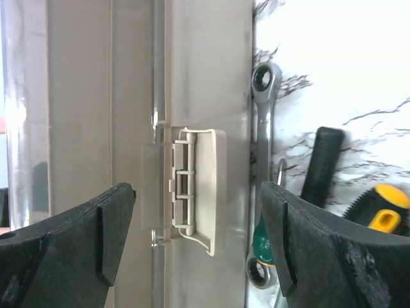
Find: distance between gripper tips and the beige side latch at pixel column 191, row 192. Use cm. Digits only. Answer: 5.5
